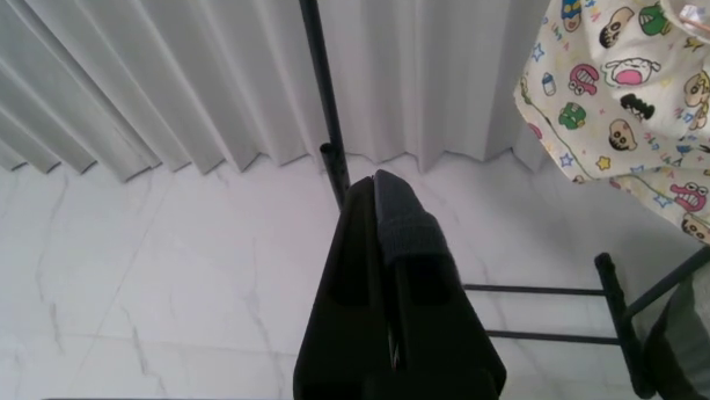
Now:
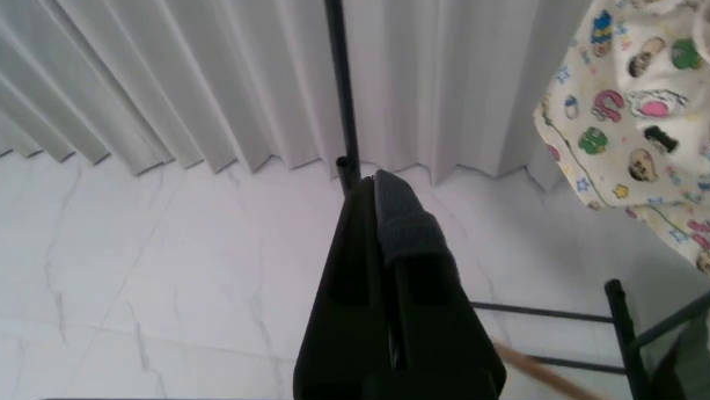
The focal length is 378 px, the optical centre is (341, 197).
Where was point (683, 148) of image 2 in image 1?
[660, 114]
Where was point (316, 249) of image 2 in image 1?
[310, 244]
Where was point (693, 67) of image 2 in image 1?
[662, 33]
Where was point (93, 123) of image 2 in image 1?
[76, 131]
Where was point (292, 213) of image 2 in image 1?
[283, 210]
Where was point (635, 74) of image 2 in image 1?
[607, 45]
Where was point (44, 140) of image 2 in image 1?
[28, 153]
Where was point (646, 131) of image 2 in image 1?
[623, 100]
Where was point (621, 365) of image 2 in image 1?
[614, 336]
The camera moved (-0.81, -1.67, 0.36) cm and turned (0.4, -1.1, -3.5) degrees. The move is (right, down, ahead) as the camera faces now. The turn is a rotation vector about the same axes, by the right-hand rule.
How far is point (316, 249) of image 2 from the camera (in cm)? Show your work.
Same point in image 1: (310, 244)
Lens distortion: small
Corrected for the turn = (310, 244) rotated by (-0.4, 1.1, 3.5) degrees = (314, 245)
Disparity in y = 245 - 249 = -4 px, too small to triangulate
Depth ≈ 138.0 cm
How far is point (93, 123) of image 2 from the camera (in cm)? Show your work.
Same point in image 1: (76, 131)
Lens distortion: small
Corrected for the turn = (76, 131) rotated by (-0.4, 1.1, 3.5) degrees = (91, 119)
Disparity in y = 119 - 123 = -4 px, too small to triangulate
Depth ≈ 152.6 cm
